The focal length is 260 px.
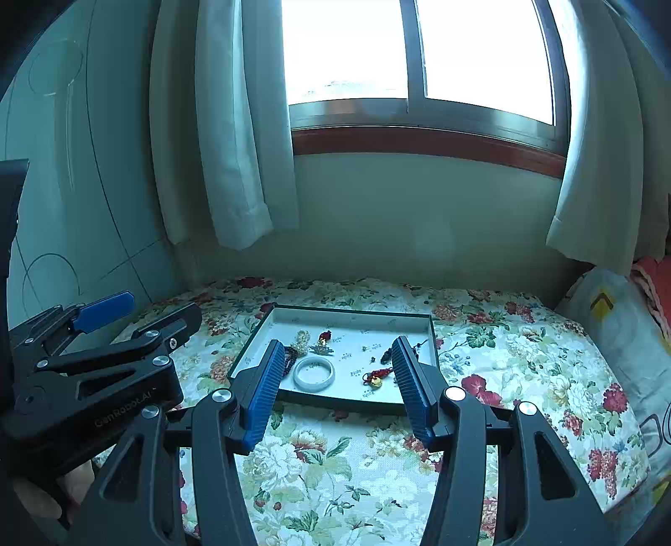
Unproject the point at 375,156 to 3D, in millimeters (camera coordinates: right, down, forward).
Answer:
(95, -322, 608)

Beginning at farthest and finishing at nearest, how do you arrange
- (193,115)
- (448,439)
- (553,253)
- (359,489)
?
(553,253), (193,115), (359,489), (448,439)

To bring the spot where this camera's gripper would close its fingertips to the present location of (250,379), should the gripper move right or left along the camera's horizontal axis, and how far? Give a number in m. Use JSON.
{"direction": "left", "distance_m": 0.034}

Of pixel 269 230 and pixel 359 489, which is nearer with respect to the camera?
pixel 359 489

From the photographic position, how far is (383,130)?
0.56 metres

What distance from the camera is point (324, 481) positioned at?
0.25 m

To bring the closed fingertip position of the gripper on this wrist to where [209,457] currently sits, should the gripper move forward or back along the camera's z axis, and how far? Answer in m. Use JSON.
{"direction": "back", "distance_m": 0.080}

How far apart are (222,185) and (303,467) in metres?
0.54

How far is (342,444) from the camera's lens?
11.76 inches

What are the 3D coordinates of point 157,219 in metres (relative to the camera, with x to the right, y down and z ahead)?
(-0.627, -0.211, 0.709)

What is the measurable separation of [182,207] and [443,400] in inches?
30.84

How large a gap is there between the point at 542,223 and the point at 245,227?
2.725ft

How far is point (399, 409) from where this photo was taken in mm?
322

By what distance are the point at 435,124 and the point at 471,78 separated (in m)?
0.23

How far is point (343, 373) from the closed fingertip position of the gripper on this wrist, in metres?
0.31

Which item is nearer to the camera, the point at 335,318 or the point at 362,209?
the point at 335,318

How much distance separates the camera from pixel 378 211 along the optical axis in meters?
0.68

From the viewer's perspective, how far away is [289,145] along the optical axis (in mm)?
565

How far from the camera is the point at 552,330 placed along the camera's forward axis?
1.430 feet

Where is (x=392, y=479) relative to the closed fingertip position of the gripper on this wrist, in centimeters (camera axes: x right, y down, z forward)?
(6.6, 21.1, 11.7)

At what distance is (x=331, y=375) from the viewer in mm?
400

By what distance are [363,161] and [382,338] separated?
44.3 centimetres

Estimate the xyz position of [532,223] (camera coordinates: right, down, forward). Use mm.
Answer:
(579, -173, 593)

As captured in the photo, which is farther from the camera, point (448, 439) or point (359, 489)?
point (359, 489)

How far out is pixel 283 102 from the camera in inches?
19.58

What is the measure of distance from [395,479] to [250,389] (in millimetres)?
285

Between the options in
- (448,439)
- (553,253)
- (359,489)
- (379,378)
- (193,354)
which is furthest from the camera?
(553,253)
